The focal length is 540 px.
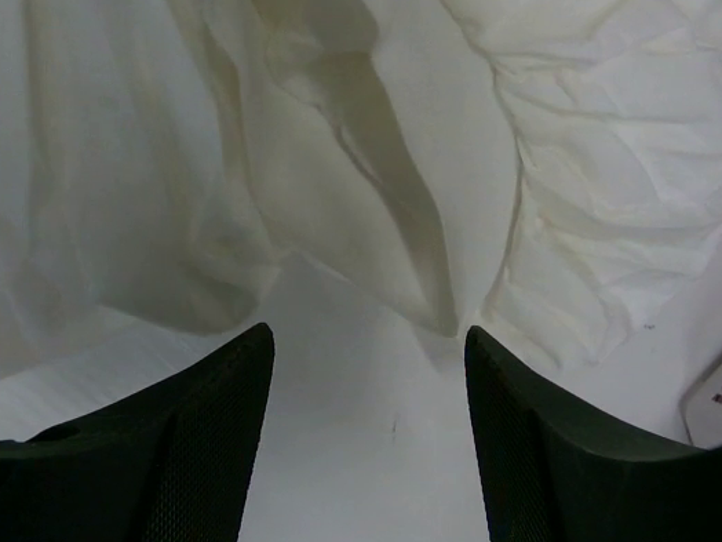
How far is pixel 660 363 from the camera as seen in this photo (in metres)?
0.32

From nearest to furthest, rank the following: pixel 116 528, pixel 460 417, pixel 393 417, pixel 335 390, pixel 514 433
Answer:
pixel 116 528 < pixel 514 433 < pixel 335 390 < pixel 393 417 < pixel 460 417

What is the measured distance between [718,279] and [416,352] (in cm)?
22.0

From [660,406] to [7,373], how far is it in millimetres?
354

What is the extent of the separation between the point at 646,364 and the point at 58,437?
32.1 centimetres

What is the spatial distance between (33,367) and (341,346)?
98mm

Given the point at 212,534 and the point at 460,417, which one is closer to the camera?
the point at 212,534

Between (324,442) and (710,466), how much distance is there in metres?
0.19

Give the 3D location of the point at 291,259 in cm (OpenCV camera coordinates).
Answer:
(-2.3, -0.4, 18.3)

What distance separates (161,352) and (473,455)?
0.17 meters

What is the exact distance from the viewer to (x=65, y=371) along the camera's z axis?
162mm

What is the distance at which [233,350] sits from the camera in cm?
12.3

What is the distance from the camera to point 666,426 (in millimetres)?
356

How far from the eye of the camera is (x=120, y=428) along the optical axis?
0.08 m

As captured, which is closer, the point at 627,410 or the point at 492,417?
the point at 492,417

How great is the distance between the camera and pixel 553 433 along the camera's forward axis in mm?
75

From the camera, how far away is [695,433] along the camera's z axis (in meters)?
0.34

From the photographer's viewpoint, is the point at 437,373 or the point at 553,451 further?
the point at 437,373

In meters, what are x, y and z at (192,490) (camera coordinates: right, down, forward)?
(-0.028, 0.036, 0.091)

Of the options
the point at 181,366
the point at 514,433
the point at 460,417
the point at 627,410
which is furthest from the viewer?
the point at 627,410

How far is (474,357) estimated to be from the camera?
12.8 cm

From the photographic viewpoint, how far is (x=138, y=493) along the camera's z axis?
0.07m

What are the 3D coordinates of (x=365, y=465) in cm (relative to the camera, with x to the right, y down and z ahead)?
(0.2, 8.4, 23.4)
